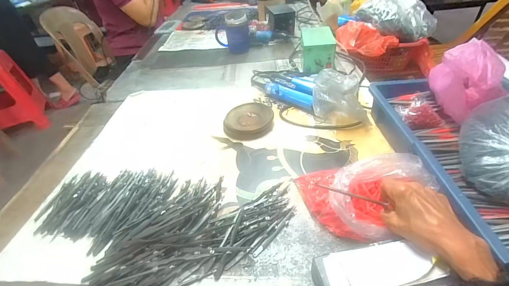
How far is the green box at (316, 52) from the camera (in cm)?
80.3
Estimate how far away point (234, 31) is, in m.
0.926
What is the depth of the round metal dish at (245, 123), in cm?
62.2
